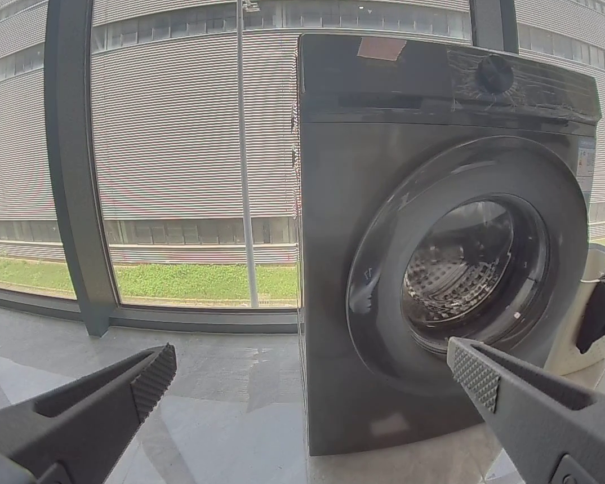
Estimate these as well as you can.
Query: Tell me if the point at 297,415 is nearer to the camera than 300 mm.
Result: No
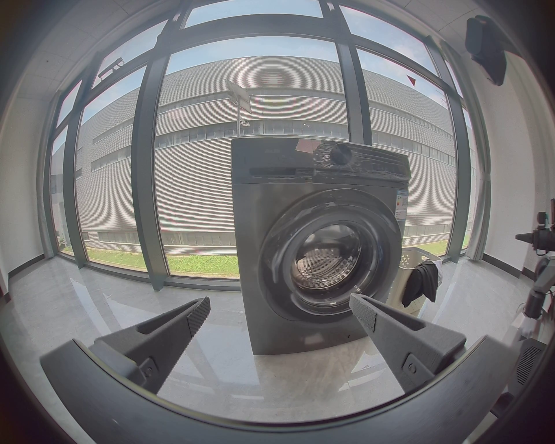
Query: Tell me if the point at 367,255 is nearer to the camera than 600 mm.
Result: Yes
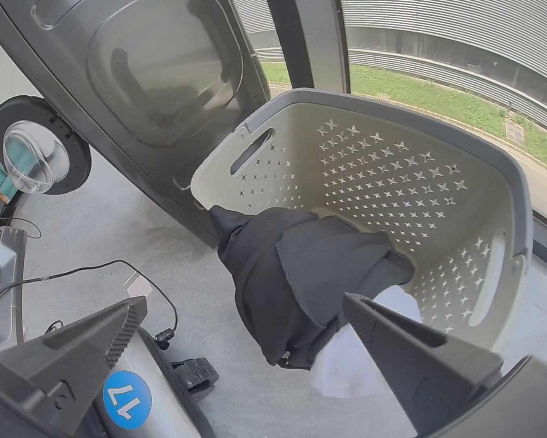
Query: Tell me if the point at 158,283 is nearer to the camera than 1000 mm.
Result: Yes
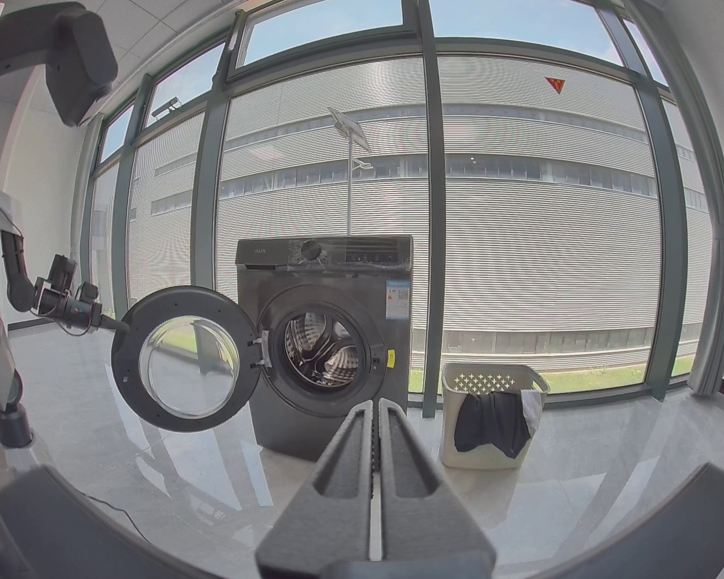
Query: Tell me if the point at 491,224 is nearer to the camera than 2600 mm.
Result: Yes
